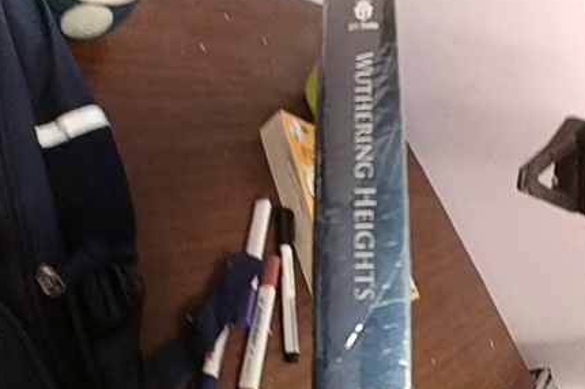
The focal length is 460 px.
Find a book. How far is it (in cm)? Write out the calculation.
Location: (365, 201)
Edge pixels: (315, 246), (410, 243)
Span in pixels = √((410 - 315)² + (246 - 243)²) = 95 px
Physical span ≈ 1.8 cm
Depth = focal length · physical span / span in pixels = 460 · 1.8 / 95 = 8.7 cm
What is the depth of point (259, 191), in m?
0.407
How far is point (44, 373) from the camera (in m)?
0.154
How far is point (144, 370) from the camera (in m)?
0.248
